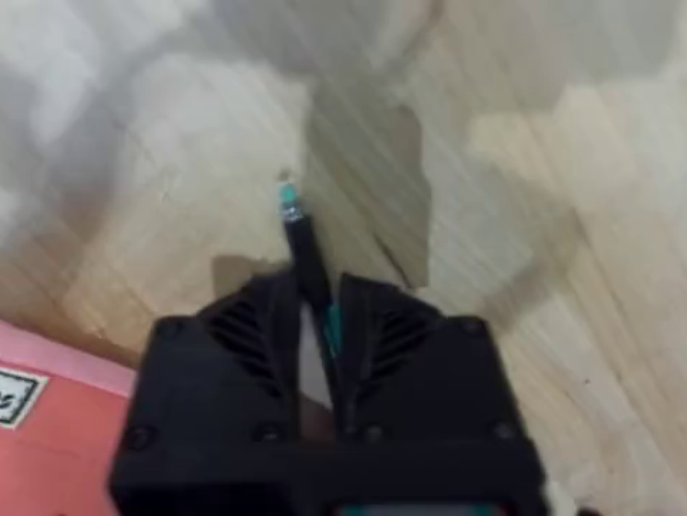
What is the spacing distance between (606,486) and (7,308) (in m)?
0.277

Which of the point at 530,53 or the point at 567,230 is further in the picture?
the point at 567,230

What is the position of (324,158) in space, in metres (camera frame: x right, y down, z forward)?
(-0.007, -0.036, 0.189)

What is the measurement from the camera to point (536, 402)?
234mm

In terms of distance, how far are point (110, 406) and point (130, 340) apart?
3.3 cm

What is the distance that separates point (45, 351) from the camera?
0.193 meters

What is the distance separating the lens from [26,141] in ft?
0.594

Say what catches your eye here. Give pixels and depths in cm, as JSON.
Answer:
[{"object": "pen", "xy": [309, 258], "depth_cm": 19.9}]

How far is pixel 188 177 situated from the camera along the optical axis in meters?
0.189

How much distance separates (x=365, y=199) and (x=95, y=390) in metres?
0.122

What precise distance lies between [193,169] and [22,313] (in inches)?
3.75

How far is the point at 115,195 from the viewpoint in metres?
0.190

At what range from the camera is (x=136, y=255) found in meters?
0.200

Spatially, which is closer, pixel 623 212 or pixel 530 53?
pixel 530 53

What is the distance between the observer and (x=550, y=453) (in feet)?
0.803

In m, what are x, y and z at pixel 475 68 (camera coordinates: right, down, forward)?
(0.045, -0.065, 0.180)

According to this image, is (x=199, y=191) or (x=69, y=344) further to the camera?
(x=69, y=344)

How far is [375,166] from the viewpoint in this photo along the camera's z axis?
0.191 meters
